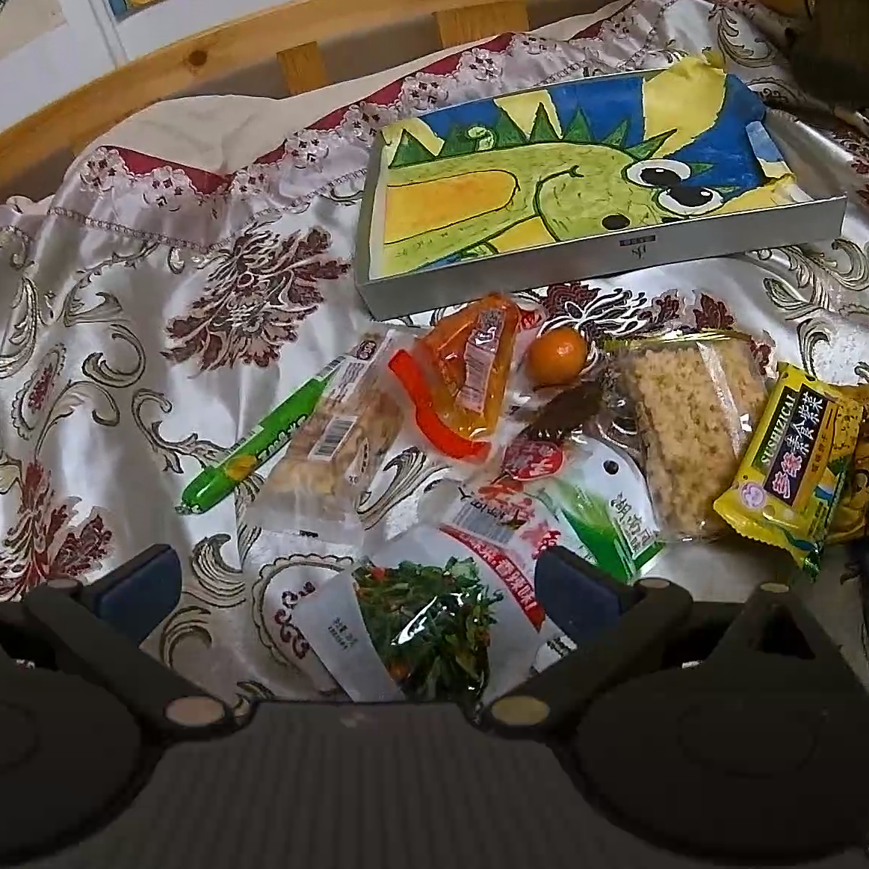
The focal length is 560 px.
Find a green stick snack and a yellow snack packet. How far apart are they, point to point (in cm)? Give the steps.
Green stick snack: pixel (265, 440), depth ≈ 30.4 cm
Yellow snack packet: pixel (792, 462), depth ≈ 18.8 cm
Difference across the image ≈ 24.1 cm
Depth difference = 30.4 − 18.8 = 11.6 cm
Distance = √(difference across the image² + depth difference²) = √(24.1² + 11.6²) = 26.7 cm
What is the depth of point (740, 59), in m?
0.361
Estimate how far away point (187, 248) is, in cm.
50.2
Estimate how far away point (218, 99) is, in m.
0.525
